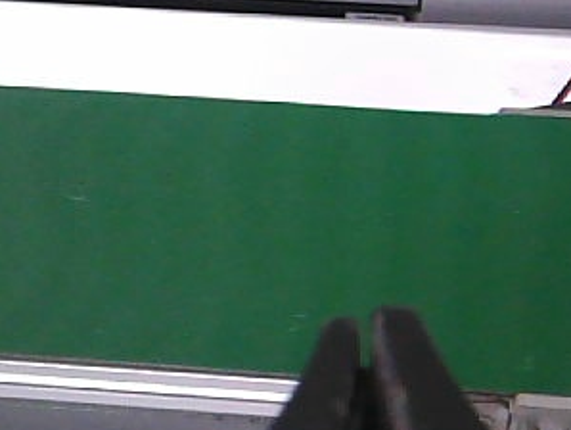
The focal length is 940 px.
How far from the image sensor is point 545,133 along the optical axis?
0.405m

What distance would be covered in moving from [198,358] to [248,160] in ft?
0.334

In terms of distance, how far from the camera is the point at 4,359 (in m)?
0.332

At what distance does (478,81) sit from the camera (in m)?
0.547

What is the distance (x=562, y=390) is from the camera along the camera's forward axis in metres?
0.309

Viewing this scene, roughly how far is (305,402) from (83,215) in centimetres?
29.9

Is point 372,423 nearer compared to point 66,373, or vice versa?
point 372,423

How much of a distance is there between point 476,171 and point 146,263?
139mm

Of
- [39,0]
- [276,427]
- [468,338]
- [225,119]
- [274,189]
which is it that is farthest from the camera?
[39,0]

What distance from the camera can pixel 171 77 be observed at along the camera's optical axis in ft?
1.835

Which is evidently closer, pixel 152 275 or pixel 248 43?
pixel 152 275

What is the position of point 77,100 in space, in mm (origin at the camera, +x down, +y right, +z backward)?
(-52, -94, -434)

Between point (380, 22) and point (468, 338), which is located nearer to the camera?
point (468, 338)

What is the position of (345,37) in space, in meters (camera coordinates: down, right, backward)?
(-0.112, 0.038, -0.587)

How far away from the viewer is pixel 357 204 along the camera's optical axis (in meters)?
0.378

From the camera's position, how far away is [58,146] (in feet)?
1.348

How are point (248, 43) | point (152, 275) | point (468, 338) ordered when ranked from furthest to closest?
1. point (248, 43)
2. point (152, 275)
3. point (468, 338)

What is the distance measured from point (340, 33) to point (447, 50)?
69 millimetres

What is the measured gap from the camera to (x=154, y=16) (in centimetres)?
60.9

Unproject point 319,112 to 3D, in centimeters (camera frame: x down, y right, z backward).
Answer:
(-4.6, 1.5, -42.2)

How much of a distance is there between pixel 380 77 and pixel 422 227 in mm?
204

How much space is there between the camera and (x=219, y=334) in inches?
13.15

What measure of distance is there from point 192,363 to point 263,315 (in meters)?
0.030
